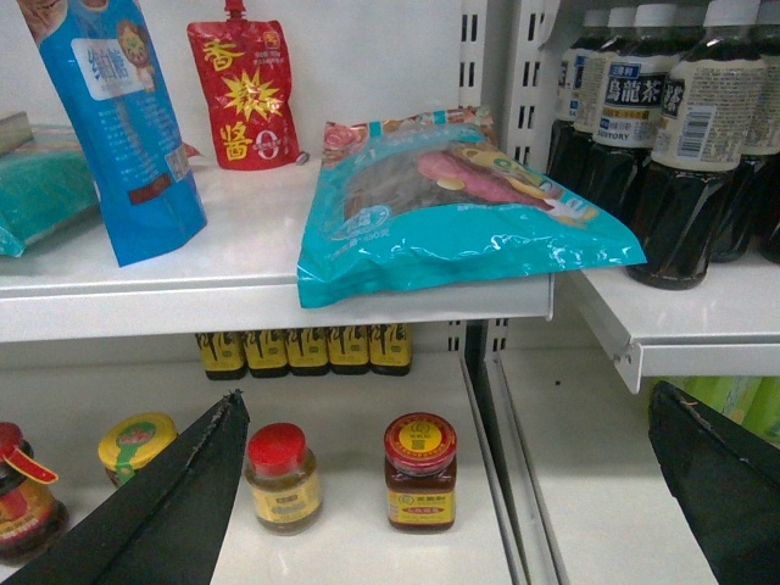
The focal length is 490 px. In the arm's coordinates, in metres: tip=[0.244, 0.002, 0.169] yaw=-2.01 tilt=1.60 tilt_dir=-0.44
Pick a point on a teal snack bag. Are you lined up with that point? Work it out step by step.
Teal snack bag: pixel (93, 43)
Spot straight below the gripper: below the image
Error right in the image ~ -0.190 m
Error up in the image ~ 0.258 m
Image right, in the arm's axes = (cos(yaw), sin(yaw)) = (cos(-2.01), sin(-2.01)) = (-0.425, -0.905)
Image up, in the arm's axes = (-sin(yaw), cos(yaw)) = (0.905, -0.425)
Move = error right * image right + error up * image up = -0.190 * (-0.425, -0.905) + 0.258 * (0.905, -0.425) = (0.314, 0.062) m
Goal = tip + move = (0.244, 0.002) + (0.314, 0.062) = (0.558, 0.064) m
Length of the move = sqrt(0.314**2 + 0.062**2) = 0.320 m
Lined up (within 0.02 m)? 0.320 >= 0.02, so no
